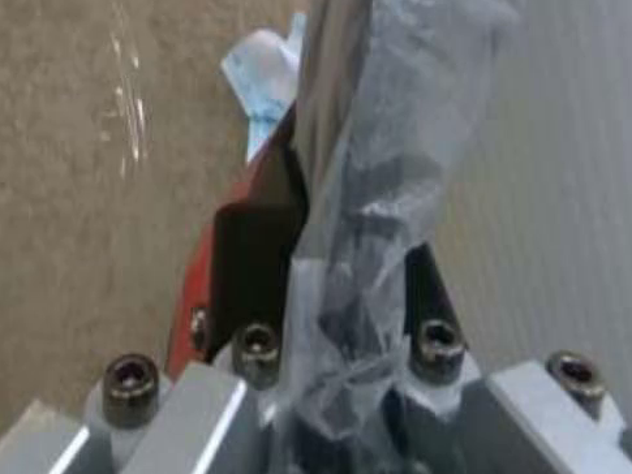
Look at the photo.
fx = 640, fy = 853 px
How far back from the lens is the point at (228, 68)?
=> approximately 16.0 inches
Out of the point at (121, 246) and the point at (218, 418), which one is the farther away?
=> the point at (121, 246)
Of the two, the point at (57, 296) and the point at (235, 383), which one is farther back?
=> the point at (57, 296)
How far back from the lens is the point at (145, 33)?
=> approximately 16.8 inches
